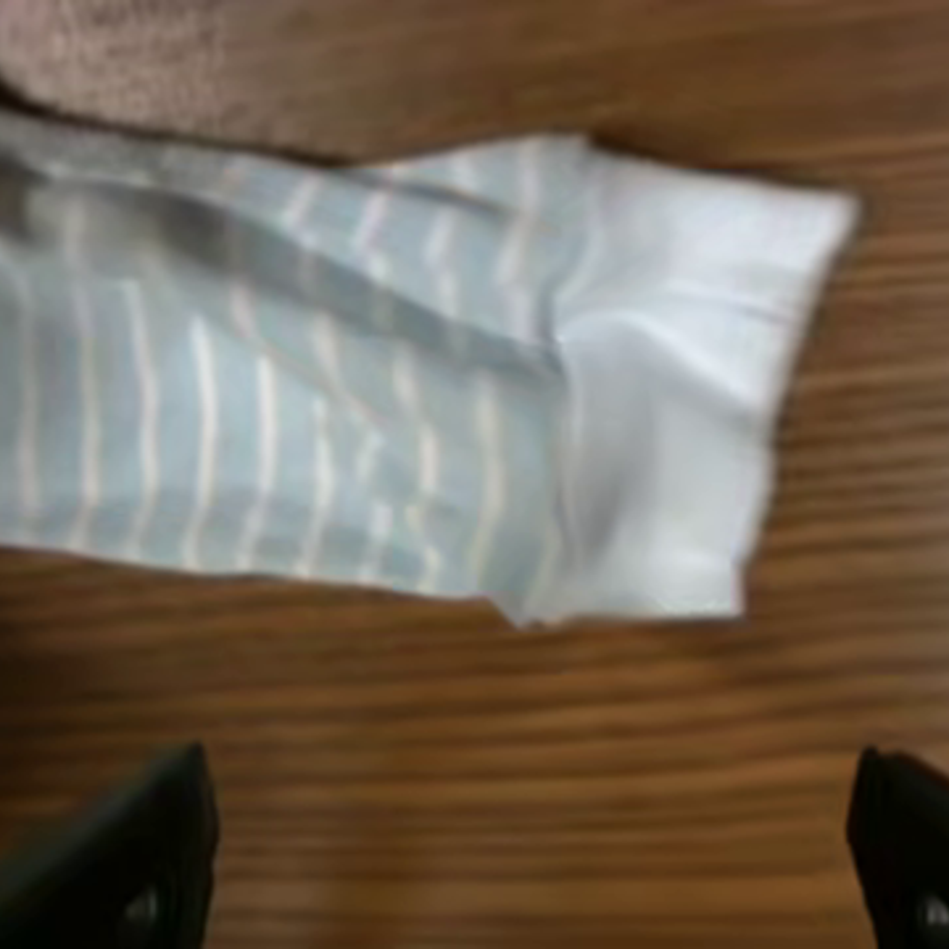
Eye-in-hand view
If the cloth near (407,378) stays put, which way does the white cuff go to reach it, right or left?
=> Left
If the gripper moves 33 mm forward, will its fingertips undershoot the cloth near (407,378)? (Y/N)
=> Y
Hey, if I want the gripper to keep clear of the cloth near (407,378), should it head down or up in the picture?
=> Down
